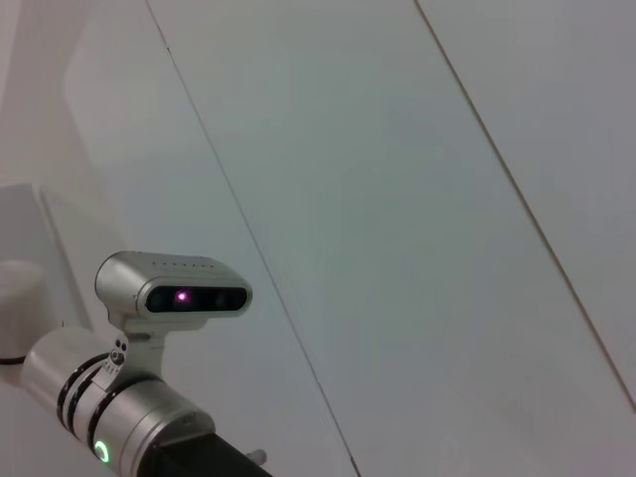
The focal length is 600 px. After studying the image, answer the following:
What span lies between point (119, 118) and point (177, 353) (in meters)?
0.426

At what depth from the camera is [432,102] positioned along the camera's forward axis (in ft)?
1.793

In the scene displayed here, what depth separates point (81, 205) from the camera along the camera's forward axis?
49.60 inches

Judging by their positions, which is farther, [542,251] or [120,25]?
[120,25]

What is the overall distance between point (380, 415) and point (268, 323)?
0.211 metres

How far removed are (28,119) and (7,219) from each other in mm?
288

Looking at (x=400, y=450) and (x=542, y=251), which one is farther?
(x=400, y=450)

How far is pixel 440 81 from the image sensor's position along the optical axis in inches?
21.09

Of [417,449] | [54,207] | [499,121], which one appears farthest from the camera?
[54,207]

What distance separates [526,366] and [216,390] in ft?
2.004

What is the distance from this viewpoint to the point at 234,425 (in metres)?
1.008

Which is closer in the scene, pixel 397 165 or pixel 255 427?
pixel 397 165

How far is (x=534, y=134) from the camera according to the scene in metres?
0.488

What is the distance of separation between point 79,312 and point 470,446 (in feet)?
3.775

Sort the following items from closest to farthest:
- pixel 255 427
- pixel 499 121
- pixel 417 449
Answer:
pixel 499 121 → pixel 417 449 → pixel 255 427

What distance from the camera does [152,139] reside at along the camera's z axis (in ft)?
3.092

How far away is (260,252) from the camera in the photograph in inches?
31.95

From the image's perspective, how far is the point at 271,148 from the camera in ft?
2.405

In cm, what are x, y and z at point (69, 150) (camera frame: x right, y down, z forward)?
(-51.8, -18.2, 122.9)

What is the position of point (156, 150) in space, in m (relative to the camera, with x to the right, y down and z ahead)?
(-0.263, -0.140, 0.944)

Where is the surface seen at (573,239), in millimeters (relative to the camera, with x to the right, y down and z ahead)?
(202, 0, 490)

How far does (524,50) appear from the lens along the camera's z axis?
475 millimetres

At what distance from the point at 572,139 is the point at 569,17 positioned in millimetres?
89
